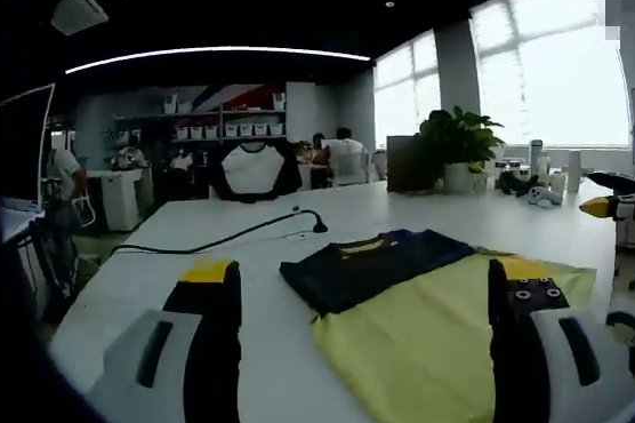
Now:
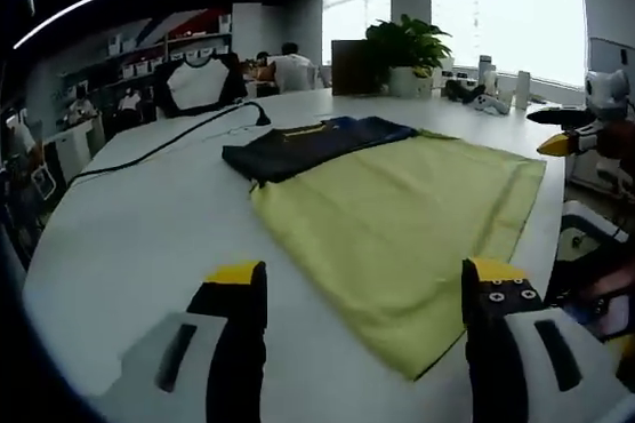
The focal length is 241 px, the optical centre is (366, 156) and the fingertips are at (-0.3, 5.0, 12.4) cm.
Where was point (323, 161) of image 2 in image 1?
[383, 290]
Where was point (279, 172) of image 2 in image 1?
[339, 302]
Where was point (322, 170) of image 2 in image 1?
[382, 300]
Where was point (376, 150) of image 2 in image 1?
[434, 276]
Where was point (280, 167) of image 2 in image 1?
[340, 297]
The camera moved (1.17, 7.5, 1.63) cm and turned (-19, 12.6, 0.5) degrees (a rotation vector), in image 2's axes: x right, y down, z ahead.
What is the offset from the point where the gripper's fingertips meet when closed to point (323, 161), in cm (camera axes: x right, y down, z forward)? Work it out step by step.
Same point in image 1: (383, 290)
Lens distortion: too large to triangulate
Depth by eye ≈ 32.7 cm
Right of the camera = (x - centre x) × depth / focal length = (323 - 366) × 32.7 / 241 = -5.8 cm
Down from the camera = (y - centre y) × depth / focal length = (161 - 156) × 32.7 / 241 = 0.7 cm
Offset = (right, down, depth) - fingertips = (-5.8, 0.7, 32.7) - (-0.3, 5.0, 12.4) = (-5.5, -4.3, 20.3) cm
Between the fingers? no
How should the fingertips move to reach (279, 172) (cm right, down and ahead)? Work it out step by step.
Same point in image 1: (339, 302)
Lens distortion: too large to triangulate
Depth by eye ≈ 27.9 cm
Right of the camera ≈ -10.6 cm
Down from the camera ≈ 1.9 cm
Offset = (right, down, depth) - fingertips = (-10.6, 1.9, 27.9) - (-0.3, 5.0, 12.4) = (-10.3, -3.1, 15.5) cm
Between the fingers? no
